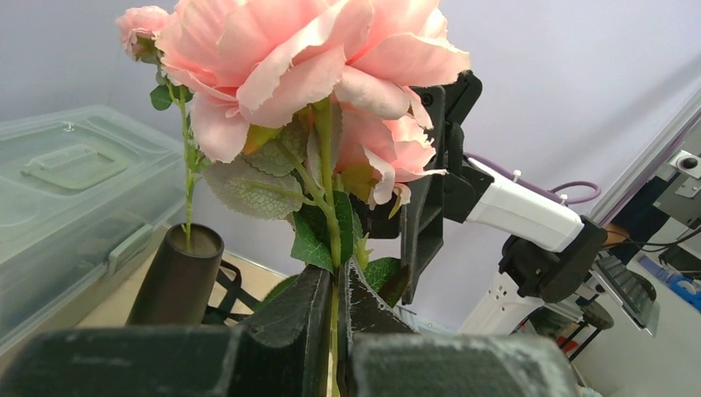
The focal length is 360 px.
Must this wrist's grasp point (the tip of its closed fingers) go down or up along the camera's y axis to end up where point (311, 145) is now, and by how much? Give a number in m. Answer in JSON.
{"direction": "up", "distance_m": 0.043}

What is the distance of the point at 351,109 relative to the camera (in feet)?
0.398

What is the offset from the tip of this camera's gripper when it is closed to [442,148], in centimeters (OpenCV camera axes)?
(8.3, -6.9, 15.8)

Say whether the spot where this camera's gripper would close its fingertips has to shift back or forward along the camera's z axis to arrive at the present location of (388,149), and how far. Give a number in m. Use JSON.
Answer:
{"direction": "back", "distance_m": 0.020}

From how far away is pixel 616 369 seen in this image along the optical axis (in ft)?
7.547

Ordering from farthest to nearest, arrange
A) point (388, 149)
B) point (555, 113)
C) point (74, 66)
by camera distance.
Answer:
point (555, 113), point (74, 66), point (388, 149)

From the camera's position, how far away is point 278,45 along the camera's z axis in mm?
98

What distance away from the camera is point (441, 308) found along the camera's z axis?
93.9 cm

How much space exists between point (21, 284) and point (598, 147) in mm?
940

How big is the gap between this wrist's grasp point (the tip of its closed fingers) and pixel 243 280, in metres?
0.654

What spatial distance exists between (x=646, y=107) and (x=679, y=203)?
21.5 cm

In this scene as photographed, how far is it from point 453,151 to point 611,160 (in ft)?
2.029

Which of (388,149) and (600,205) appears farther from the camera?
(600,205)

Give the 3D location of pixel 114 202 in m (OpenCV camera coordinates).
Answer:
(-0.312, 0.003, 0.458)

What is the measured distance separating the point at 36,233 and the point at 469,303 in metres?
0.879

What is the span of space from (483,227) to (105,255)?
733 mm

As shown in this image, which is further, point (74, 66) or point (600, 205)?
point (600, 205)

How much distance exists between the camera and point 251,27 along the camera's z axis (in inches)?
3.74

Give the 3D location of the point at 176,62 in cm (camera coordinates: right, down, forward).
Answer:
(-5.2, -4.0, 10.3)

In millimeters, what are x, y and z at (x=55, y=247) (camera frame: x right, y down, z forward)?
(-321, 51, 378)

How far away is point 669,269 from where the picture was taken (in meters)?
2.495

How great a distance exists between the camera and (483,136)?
723mm

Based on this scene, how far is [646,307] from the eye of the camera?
0.789 m

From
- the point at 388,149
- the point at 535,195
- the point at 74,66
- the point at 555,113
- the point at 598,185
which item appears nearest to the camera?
the point at 388,149

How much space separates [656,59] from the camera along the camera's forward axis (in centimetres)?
66.3

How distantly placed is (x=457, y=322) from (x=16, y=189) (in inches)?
36.51

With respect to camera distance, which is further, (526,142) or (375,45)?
(526,142)
